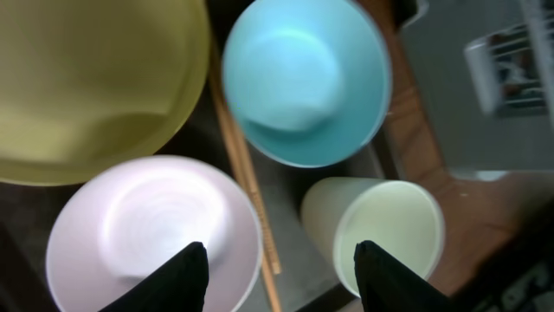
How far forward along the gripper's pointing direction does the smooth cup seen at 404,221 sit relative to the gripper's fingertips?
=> Still 8 cm.
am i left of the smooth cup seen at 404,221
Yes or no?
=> yes
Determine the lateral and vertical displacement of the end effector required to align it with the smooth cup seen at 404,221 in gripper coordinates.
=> You'd move 9 cm right and 5 cm down.
